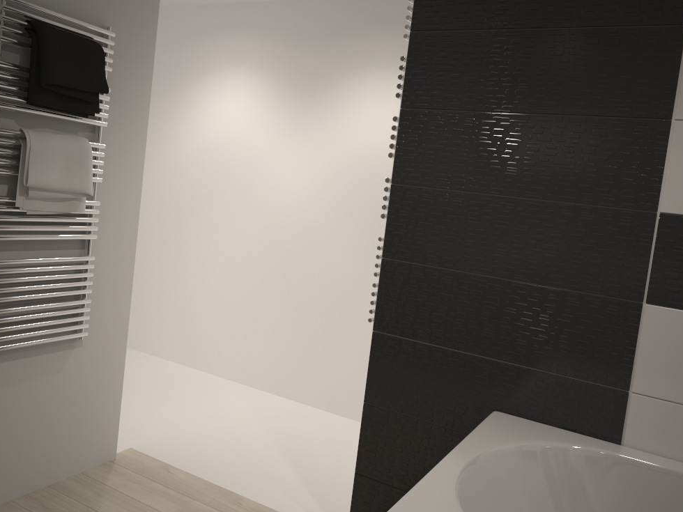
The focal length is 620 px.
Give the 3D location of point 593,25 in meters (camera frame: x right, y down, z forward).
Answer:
(0.80, -0.73, 1.94)

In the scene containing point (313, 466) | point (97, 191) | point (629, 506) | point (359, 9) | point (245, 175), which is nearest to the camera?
point (629, 506)

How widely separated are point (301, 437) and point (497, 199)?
1.92 meters

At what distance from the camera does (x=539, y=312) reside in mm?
2056

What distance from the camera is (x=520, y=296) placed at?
2.08m

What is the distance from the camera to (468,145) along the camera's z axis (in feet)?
7.05

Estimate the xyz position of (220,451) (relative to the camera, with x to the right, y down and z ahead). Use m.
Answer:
(-0.61, 0.98, 3.12)

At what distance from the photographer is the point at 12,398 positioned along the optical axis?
93.6 inches

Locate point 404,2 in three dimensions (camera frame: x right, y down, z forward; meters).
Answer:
(0.36, -1.46, 3.51)

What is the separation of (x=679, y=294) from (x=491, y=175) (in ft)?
2.23

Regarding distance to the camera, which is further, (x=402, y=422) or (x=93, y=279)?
(x=93, y=279)

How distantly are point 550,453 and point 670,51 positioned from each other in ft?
4.13

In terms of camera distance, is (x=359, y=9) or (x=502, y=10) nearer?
(x=502, y=10)

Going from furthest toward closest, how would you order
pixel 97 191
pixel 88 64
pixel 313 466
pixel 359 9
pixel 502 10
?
pixel 359 9
pixel 313 466
pixel 97 191
pixel 88 64
pixel 502 10

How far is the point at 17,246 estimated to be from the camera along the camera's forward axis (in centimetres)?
229

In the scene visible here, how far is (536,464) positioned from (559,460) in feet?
0.26

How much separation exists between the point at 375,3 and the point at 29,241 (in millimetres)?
2365

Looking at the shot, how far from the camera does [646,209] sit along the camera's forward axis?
6.21ft

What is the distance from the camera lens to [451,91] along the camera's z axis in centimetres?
217

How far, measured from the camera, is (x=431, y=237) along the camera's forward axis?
2227 millimetres

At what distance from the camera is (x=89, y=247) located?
2541 millimetres

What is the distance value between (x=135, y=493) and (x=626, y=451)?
6.27ft

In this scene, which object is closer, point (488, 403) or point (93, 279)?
point (488, 403)
